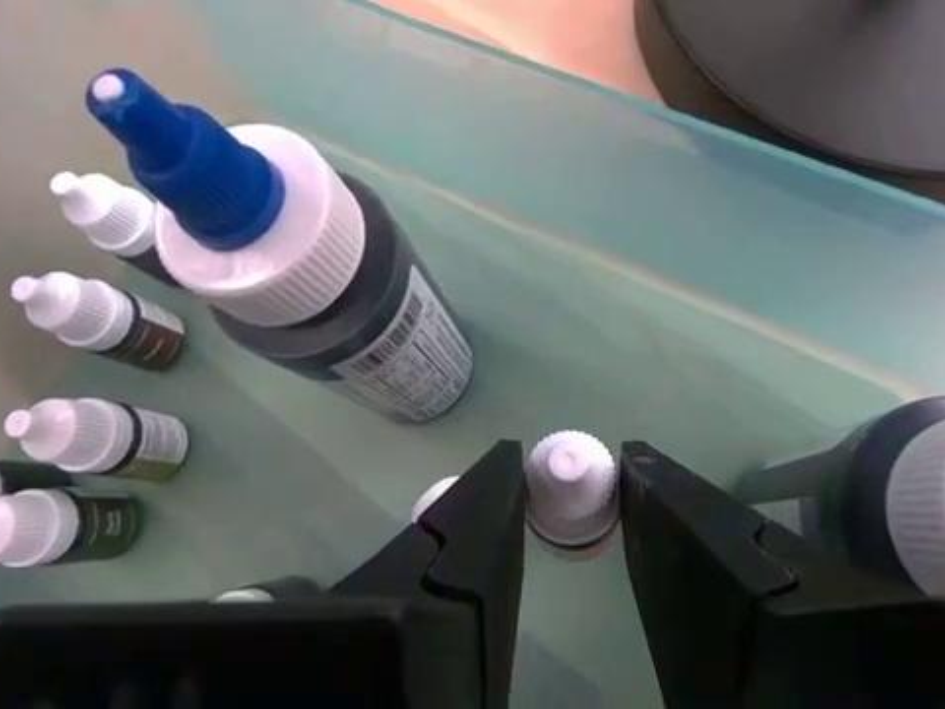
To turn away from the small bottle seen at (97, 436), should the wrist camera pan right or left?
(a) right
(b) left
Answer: (a) right
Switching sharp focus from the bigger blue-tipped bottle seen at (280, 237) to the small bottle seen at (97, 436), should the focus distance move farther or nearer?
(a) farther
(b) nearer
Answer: (a) farther
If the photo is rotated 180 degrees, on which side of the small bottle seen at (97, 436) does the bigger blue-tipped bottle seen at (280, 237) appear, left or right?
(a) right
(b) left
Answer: (b) left
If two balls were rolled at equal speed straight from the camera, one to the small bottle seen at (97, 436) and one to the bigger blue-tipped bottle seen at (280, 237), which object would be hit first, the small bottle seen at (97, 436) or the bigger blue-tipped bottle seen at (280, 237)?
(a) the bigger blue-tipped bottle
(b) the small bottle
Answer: (a) the bigger blue-tipped bottle
